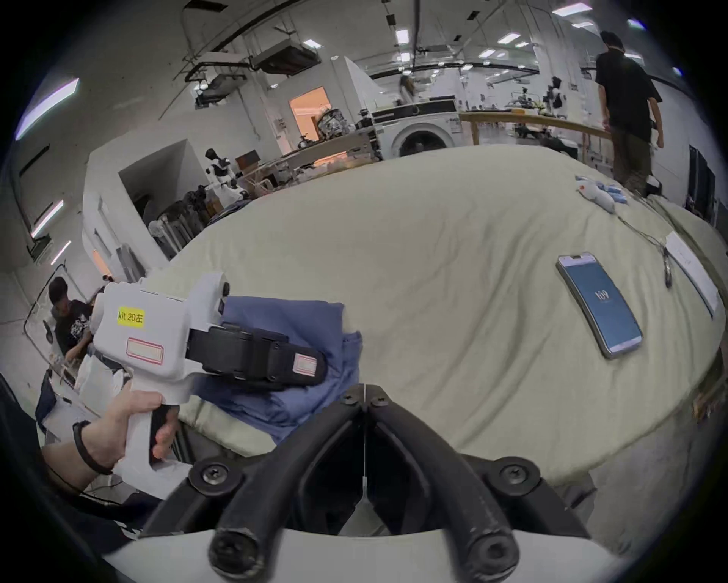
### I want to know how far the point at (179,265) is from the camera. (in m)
That's 0.715 m.

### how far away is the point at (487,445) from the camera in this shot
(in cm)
The camera is 12.6 cm from the point at (487,445).

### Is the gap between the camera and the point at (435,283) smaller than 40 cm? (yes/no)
Yes

